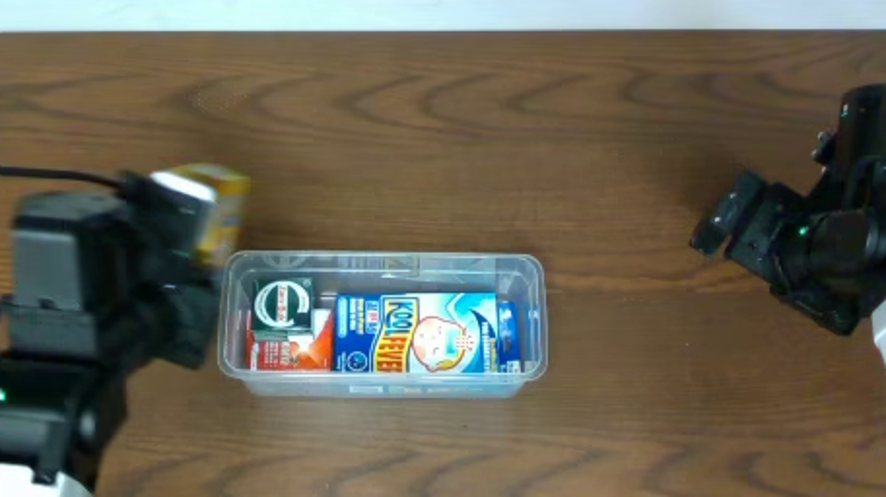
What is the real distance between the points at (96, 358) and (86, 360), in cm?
0.6
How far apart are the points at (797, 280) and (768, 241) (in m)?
0.04
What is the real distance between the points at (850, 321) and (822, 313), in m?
0.04
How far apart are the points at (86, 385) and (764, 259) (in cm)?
48.2
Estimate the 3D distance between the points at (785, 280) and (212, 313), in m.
0.41
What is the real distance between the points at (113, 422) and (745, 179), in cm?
48.7
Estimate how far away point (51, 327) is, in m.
0.50
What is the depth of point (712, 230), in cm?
67.5
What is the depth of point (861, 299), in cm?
50.9
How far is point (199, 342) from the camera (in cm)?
62.8
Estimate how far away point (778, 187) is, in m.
0.65
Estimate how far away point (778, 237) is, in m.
0.65
